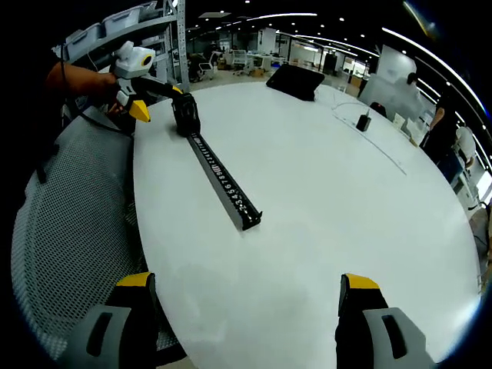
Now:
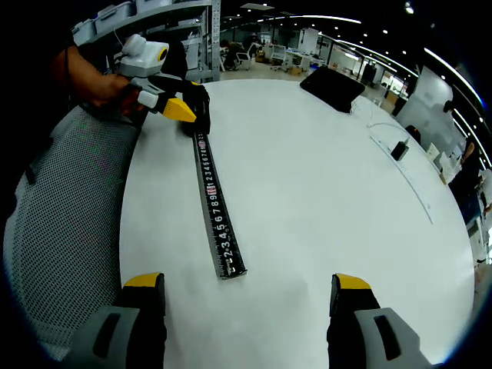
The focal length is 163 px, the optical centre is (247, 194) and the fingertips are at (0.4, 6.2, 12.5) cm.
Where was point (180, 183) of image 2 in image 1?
[185, 179]
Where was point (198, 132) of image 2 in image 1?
[191, 132]
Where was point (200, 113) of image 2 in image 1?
[191, 116]
